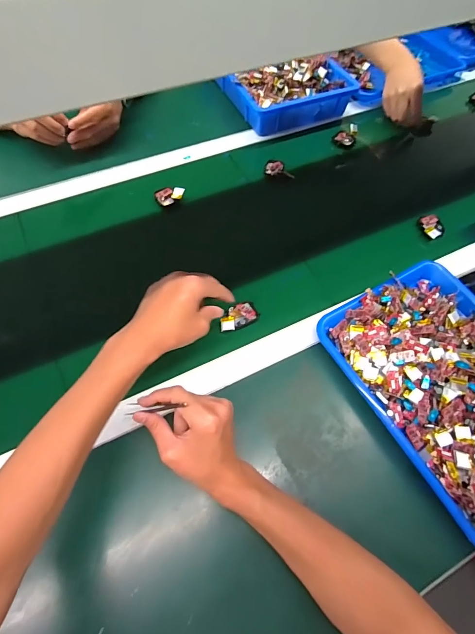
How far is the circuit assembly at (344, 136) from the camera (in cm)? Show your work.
Edge pixels: (349, 124), (349, 149)
Real size ~ 5.4 cm
Size in pixels = 149 - 124 = 25 px
Focal length ~ 340 px
Depth = focal length * real size / size in pixels = 340 * 5.4 / 25 = 73.4 cm
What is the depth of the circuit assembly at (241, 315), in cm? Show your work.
Edge pixels: (220, 328), (257, 311)
Real size ~ 6.1 cm
Size in pixels = sqrt((257 - 220)**2 + (328 - 311)**2) = 41 px
Depth = focal length * real size / size in pixels = 340 * 6.1 / 41 = 50.6 cm
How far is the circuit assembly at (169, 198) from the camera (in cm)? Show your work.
Edge pixels: (154, 199), (185, 189)
Real size ~ 5.8 cm
Size in pixels = sqrt((185 - 154)**2 + (199 - 189)**2) = 33 px
Depth = focal length * real size / size in pixels = 340 * 5.8 / 33 = 59.8 cm
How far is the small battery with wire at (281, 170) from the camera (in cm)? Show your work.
Edge pixels: (264, 173), (294, 176)
Real size ~ 6.0 cm
Size in pixels = sqrt((294 - 264)**2 + (176 - 173)**2) = 30 px
Depth = focal length * real size / size in pixels = 340 * 6.0 / 30 = 68.0 cm
